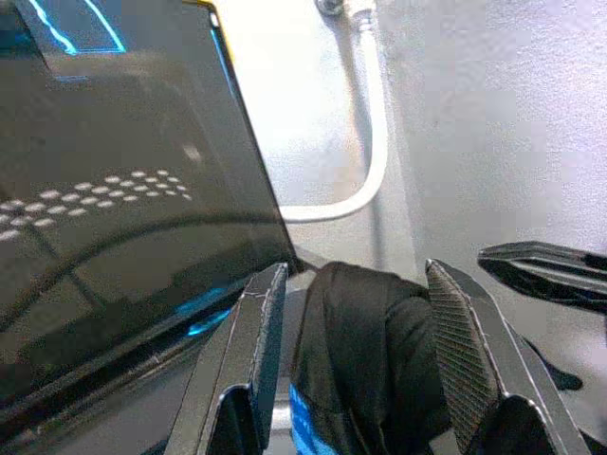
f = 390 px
<question>Checking: how far is the spot at pixel x=203, y=116 from the black garment at x=370, y=352? Reply in plain English. Answer 'null' if you can't see it.</question>
<answer>Taking depth into account, the spot at pixel x=203, y=116 and the black garment at x=370, y=352 are 24.4 cm apart.</answer>
<question>Tell me the distance between the camera and the spot at pixel x=234, y=249. Reply in plain English.</question>
<answer>Relative to the camera, the spot at pixel x=234, y=249 sits at a depth of 36.9 cm.</answer>
<question>how much deeper in the frame is the spot at pixel x=457, y=189 than the spot at pixel x=274, y=90
Reply in plain English.</question>
<answer>Subtracting the depth of the spot at pixel x=274, y=90 from that of the spot at pixel x=457, y=189 gives 12.5 cm.</answer>
